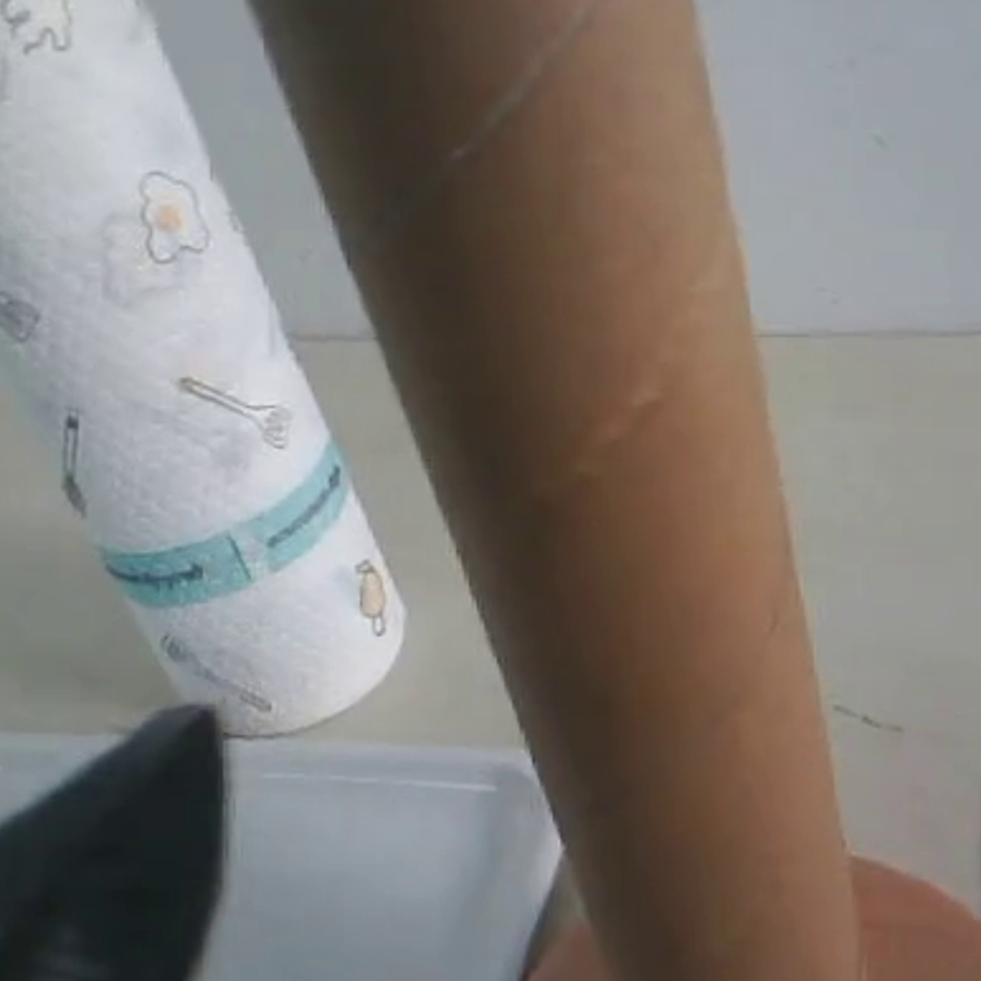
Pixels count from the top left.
Need to know: does aligning with the paper towel roll at (x=1, y=64) require a leftward move of the jaws? Return a boolean. -> true
What vertical correction in the tool frame aligns the tool tip with the paper towel roll at (x=1, y=64) in inches? -> 2.2 inches up
How far forward along the tool axis does the paper towel roll at (x=1, y=64) sit relative to the gripper's fingertips in inches? -> 8.7 inches
